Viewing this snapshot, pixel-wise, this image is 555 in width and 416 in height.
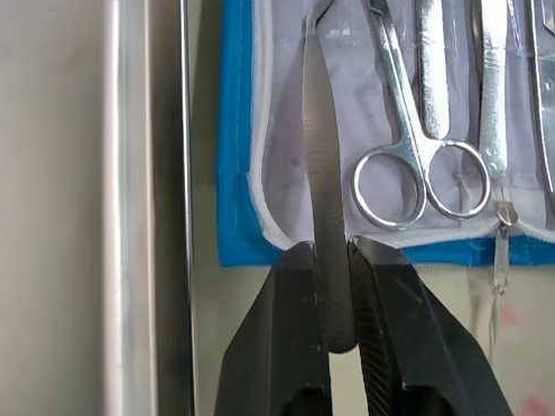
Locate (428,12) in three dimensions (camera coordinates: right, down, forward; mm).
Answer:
(52, -67, 149)

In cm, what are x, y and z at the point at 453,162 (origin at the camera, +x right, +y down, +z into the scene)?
(5.8, -1.5, 14.2)

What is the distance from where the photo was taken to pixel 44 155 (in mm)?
140

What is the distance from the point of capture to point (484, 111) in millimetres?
144

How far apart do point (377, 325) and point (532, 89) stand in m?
0.122

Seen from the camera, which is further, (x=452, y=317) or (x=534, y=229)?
(x=534, y=229)

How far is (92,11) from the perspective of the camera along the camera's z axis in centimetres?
14.6

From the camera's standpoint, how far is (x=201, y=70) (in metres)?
0.144

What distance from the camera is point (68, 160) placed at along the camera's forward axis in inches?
5.46

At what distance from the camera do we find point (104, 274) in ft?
0.428

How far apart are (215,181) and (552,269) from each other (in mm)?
114

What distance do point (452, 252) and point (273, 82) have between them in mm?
77

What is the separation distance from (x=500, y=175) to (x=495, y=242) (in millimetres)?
23

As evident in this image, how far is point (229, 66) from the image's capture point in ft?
0.437

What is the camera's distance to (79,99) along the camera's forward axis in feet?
0.466

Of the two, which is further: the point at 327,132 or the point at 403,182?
the point at 403,182

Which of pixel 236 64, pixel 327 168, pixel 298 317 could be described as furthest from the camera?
pixel 236 64

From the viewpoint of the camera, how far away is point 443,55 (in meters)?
0.146

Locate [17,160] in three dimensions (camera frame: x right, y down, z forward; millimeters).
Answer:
(-82, -15, 140)

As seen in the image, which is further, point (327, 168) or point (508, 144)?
point (508, 144)

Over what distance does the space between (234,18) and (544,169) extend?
0.369 ft

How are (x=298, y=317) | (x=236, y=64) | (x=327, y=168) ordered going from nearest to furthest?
(x=298, y=317) < (x=327, y=168) < (x=236, y=64)

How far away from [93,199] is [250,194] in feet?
0.162
